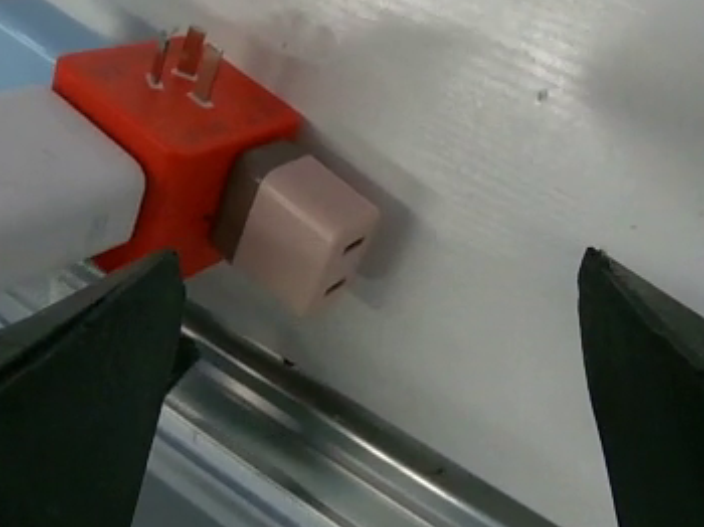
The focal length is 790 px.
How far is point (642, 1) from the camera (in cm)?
20.6
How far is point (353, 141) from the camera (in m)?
0.27
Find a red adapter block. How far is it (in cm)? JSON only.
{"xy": [178, 147], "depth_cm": 23.1}
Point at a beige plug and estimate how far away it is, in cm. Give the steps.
Location: (298, 240)
Opposite edges: (231, 176), (352, 275)
Span in pixels = sqrt((352 - 231)^2 + (275 - 176)^2) = 156 px
Physical span: about 5.0 cm
Distance from the camera = focal length * physical span / span in pixels = 790 * 5.0 / 156 = 25.3 cm
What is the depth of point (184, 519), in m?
0.38
